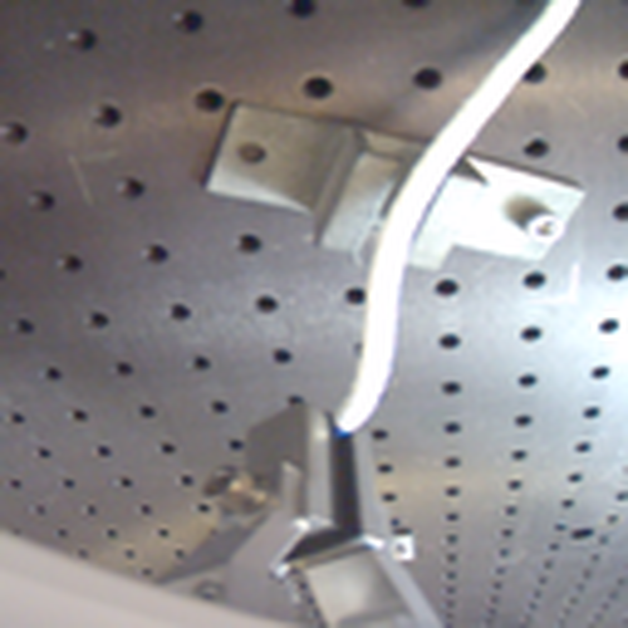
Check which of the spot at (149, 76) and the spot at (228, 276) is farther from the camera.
The spot at (228, 276)

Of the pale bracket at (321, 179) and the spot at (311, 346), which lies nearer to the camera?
The pale bracket at (321, 179)

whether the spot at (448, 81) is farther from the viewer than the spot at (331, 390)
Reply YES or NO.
NO

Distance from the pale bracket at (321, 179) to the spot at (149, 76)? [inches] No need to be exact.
About 2 inches

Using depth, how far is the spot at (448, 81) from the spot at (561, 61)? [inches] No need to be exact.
About 1 inch

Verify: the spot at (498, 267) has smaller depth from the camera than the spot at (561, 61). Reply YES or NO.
NO

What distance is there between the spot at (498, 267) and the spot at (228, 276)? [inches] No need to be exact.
About 3 inches

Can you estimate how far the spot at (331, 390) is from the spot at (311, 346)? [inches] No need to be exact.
About 1 inch

